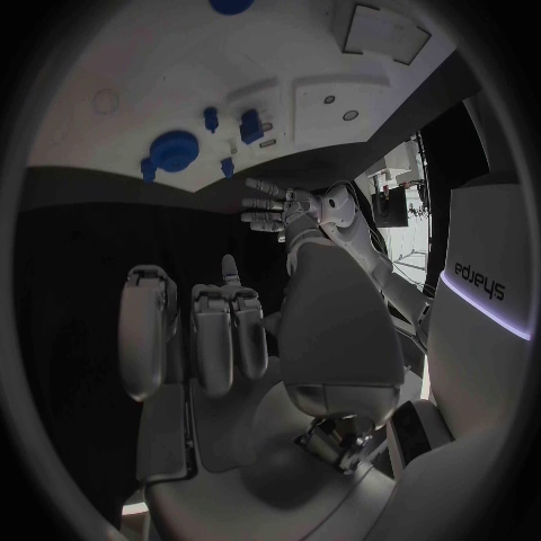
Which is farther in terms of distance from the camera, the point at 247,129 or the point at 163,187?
the point at 163,187

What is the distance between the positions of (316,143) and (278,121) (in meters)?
0.11

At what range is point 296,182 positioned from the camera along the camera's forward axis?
0.46 metres

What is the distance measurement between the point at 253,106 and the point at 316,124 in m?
0.10

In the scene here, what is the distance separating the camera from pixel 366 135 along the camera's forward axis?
0.20 m

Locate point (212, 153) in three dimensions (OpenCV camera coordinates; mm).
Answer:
(-82, -139, 192)

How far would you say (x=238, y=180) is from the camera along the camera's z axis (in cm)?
34.3

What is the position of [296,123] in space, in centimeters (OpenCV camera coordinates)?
(3.9, -15.4, 16.1)

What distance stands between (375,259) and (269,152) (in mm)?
458

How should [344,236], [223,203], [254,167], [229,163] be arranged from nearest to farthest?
[229,163]
[254,167]
[344,236]
[223,203]

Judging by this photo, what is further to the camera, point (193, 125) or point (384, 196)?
point (384, 196)

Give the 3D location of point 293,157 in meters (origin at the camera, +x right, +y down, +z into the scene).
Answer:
(0.055, -0.189, 0.280)

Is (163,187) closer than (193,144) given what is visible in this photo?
No

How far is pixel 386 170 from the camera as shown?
41.52 inches

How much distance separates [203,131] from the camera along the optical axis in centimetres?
14.0

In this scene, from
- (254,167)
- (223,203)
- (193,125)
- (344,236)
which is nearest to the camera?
(193,125)

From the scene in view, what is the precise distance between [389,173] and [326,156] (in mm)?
1391

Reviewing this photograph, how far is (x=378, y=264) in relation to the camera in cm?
45.7

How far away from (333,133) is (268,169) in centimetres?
16.3

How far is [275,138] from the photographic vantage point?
18.7 cm

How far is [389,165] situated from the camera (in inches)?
38.78

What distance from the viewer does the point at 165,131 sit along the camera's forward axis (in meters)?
0.11

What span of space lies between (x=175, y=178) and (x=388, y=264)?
2.131ft
